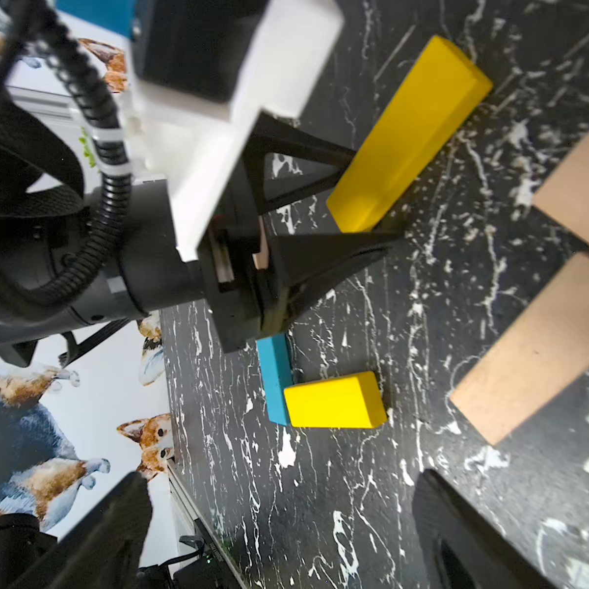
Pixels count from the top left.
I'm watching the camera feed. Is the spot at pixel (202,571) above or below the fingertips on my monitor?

Below

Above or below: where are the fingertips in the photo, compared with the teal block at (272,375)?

Below

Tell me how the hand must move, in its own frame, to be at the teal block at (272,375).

Left by 12 millimetres, down by 99 millimetres, forward by 170 millimetres

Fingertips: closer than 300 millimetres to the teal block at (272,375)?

Yes

